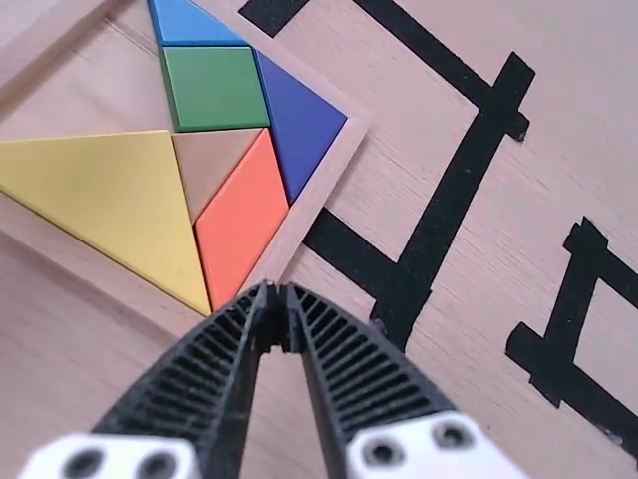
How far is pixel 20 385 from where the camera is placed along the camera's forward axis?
0.134m

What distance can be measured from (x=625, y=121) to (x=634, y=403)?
0.167 meters

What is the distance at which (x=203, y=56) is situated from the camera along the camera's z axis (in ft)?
0.586

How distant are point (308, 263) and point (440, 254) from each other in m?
0.063

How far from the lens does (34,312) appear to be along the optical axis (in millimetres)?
140

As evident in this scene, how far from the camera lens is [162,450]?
0.242 ft

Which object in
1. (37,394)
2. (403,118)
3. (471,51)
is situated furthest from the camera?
(471,51)

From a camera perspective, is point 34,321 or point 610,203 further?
point 610,203

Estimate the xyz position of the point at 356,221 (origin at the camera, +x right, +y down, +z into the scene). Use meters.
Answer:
(0.018, -0.005, 0.191)

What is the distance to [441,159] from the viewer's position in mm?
217

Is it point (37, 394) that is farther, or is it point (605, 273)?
point (605, 273)

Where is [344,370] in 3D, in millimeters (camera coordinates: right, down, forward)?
(6, 28, 94)

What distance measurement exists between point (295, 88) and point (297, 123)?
1.6cm

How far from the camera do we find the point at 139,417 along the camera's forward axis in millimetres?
82

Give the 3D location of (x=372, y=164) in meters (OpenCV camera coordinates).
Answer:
(0.026, -0.031, 0.202)

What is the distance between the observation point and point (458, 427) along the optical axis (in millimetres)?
79

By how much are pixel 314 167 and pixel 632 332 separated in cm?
18.4

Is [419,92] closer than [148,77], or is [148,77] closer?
[148,77]

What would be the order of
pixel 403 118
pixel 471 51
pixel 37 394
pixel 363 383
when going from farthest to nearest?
pixel 471 51 → pixel 403 118 → pixel 37 394 → pixel 363 383

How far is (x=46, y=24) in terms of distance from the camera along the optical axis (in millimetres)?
165

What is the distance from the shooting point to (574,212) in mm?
239

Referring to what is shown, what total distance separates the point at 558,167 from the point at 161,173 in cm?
20.5
